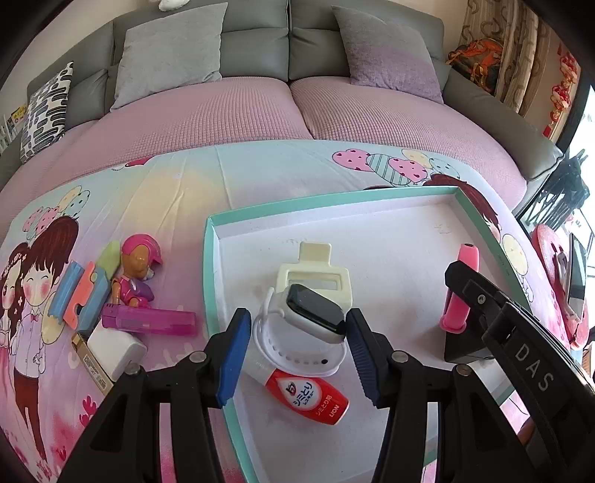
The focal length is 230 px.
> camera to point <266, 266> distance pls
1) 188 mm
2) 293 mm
1
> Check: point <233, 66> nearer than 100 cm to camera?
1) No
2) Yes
2
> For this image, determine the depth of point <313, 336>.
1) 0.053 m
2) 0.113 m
2
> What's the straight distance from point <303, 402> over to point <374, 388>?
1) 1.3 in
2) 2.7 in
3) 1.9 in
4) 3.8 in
2
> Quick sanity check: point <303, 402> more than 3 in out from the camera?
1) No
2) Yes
2
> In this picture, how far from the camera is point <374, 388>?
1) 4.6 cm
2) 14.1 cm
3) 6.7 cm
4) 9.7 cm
3
